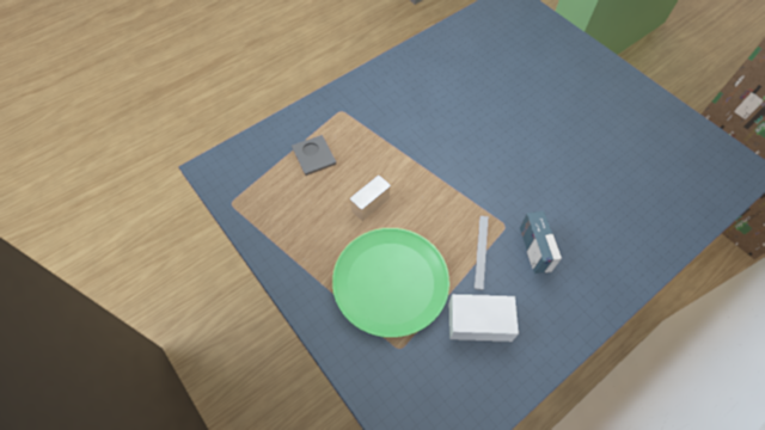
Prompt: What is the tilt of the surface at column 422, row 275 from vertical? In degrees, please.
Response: 90°.

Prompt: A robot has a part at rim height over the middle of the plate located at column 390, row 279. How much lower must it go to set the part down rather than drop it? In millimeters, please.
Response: 13 mm.

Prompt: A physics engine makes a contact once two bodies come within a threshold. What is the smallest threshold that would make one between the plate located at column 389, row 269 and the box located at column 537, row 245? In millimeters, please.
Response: 140 mm.

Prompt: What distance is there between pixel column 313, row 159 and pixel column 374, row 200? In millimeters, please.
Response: 153 mm.

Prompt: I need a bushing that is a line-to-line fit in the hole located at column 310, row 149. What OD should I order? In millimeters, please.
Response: 30 mm.

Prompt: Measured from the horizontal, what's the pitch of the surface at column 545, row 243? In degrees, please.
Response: 1°.

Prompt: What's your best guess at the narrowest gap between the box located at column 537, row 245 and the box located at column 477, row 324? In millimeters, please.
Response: 72 mm.

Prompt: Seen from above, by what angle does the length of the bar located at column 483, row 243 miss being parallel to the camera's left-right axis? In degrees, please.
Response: 81°.

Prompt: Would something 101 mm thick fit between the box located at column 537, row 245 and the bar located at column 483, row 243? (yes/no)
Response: No.

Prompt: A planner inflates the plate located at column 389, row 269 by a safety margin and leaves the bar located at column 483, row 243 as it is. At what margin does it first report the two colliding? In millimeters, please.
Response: 43 mm.

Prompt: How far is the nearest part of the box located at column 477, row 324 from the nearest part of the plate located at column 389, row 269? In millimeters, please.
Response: 6 mm.

